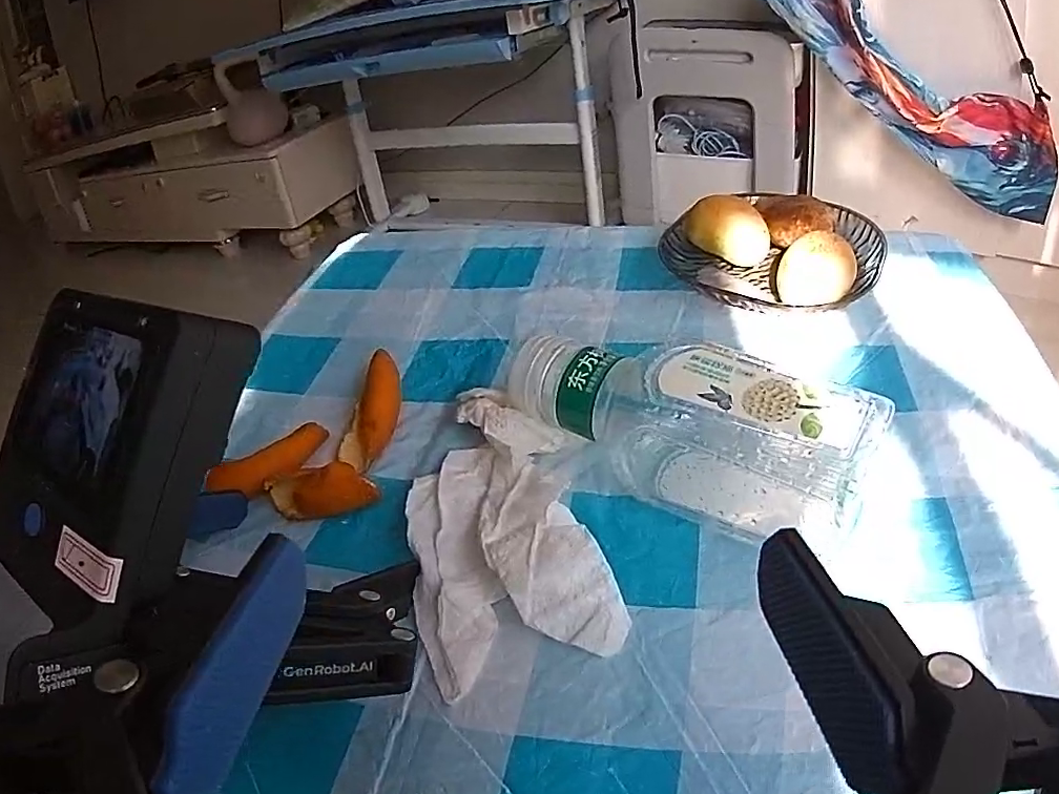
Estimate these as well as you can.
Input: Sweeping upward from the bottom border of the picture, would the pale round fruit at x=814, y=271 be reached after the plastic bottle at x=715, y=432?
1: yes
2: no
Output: 1
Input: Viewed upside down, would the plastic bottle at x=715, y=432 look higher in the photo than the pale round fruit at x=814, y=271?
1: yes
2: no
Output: 1
